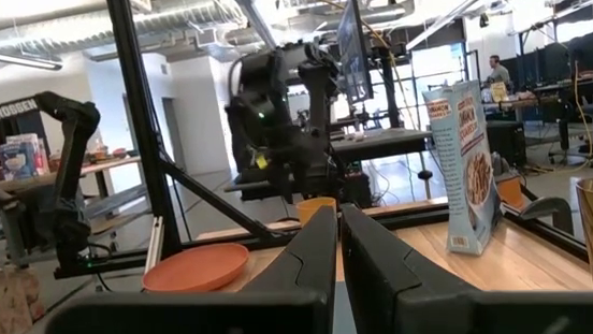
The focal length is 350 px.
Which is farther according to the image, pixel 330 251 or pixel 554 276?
pixel 554 276

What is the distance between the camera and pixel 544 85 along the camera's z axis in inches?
170.09

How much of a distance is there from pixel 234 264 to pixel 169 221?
196mm

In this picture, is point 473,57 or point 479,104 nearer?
point 479,104

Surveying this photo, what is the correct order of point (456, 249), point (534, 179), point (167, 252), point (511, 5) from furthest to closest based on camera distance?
1. point (511, 5)
2. point (534, 179)
3. point (167, 252)
4. point (456, 249)

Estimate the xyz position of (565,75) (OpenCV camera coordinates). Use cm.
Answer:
(329.4, -111.6, 409.9)

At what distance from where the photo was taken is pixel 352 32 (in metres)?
1.226

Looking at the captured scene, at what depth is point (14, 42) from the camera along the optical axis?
13.707 ft

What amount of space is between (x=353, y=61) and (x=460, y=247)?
35.16 inches

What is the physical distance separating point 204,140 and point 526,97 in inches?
181.47

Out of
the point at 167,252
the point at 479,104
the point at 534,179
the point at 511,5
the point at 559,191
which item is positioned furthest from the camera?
the point at 511,5

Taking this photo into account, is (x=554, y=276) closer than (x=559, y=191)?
Yes

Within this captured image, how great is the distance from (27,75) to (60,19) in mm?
1023

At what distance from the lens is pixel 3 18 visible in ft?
13.047

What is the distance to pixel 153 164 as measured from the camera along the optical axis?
0.753m

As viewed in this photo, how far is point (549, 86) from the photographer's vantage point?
13.228 ft

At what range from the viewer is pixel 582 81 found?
383.9 centimetres

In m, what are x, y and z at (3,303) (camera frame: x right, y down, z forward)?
(-1.794, 0.837, 2.212)

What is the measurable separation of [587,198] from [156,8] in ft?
15.531

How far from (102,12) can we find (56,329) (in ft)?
16.636

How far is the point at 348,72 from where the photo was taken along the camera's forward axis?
1411 millimetres

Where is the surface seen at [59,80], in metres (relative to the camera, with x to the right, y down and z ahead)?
(-3.142, -1.157, 4.680)

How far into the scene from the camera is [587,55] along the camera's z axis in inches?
156.36
